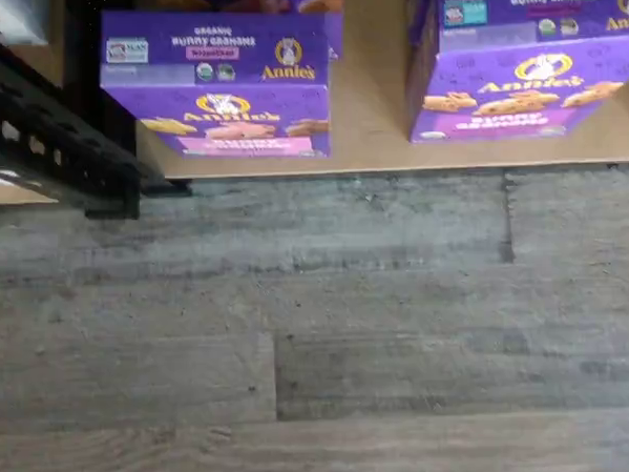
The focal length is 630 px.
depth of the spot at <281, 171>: 58 cm
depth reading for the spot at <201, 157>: 58 cm
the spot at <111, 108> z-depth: 55 cm
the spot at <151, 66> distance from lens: 38 cm
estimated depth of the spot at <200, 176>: 59 cm
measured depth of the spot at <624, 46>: 38 cm
